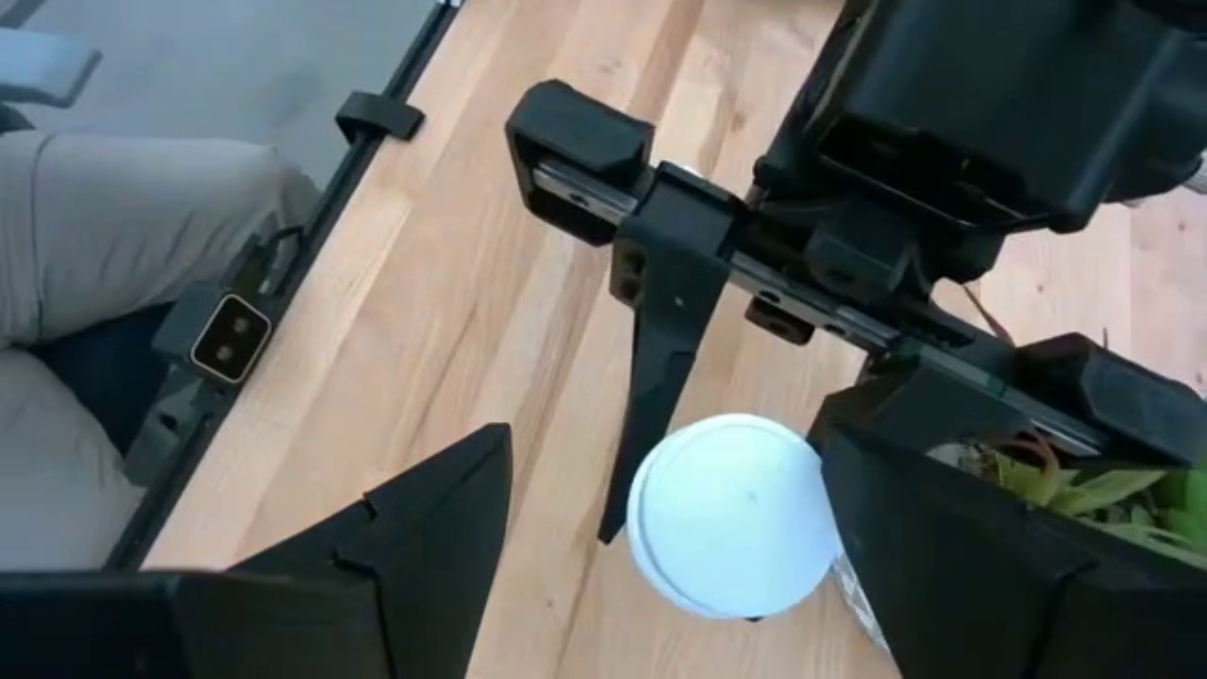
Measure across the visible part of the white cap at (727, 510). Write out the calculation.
Physical size ~ 3.4 cm
Edges: (705, 421), (753, 615)
Size in the image = sqrt((753 - 705)**2 + (615 - 421)**2) = 200 px
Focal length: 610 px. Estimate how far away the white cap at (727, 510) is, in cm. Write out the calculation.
Distance = focal length * physical size / size in the image = 610 * 3.4 / 200 = 10.4 cm
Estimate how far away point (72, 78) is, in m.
0.734
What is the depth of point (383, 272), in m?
0.393
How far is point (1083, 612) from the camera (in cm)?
5.4
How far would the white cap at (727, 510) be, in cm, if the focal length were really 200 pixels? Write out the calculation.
Distance = focal length * physical size / size in the image = 200 * 3.4 / 200 = 3.4 cm
